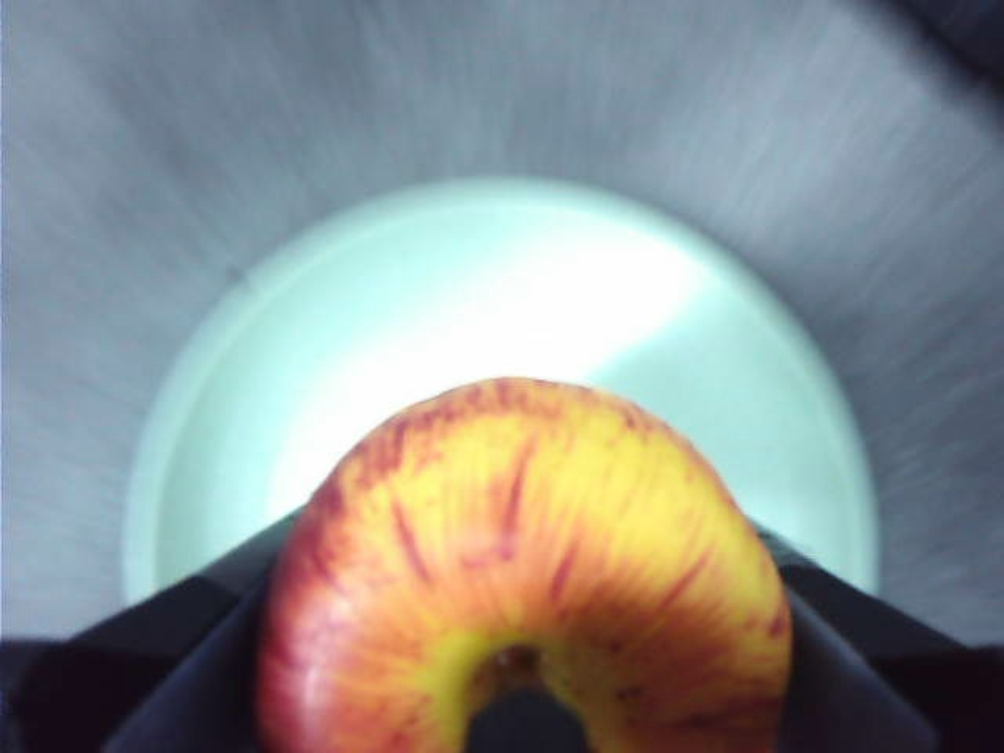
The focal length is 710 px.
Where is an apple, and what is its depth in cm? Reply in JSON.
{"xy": [524, 534], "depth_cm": 7.7}
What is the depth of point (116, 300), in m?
0.226
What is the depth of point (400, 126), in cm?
23.0
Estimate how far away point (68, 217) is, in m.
0.229
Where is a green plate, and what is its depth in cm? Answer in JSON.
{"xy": [424, 291], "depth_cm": 21.7}
